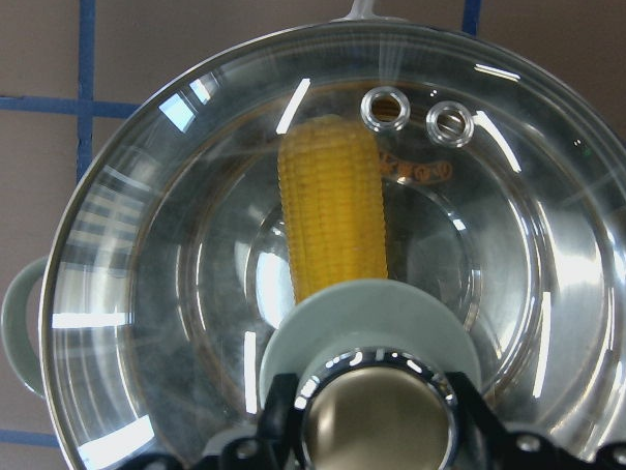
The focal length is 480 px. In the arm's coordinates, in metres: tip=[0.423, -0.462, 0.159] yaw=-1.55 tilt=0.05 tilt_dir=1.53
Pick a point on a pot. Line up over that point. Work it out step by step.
Pot: pixel (523, 211)
Where the gripper would land: (369, 398)
Error right in the picture ≈ 0.077 m
Error up in the picture ≈ 0.055 m
Picture right, in the arm's axes = (cos(yaw), sin(yaw)) = (cos(-1.55), sin(-1.55)) = (0.021, -1.000)
Picture up, in the arm's axes = (-sin(yaw), cos(yaw)) = (1.000, 0.021)
Move = error right × picture right + error up × picture up = 0.077 × (0.021, -1.000) + 0.055 × (1.000, 0.021) = (0.057, -0.076) m
New position = tip + move = (0.423, -0.462) + (0.057, -0.076) = (0.480, -0.538) m
Distance to move = √(0.057² + (-0.076)²) = 0.095 m
Lined up before the move (within 0.02 m)? 0.095 ≥ 0.02, so no
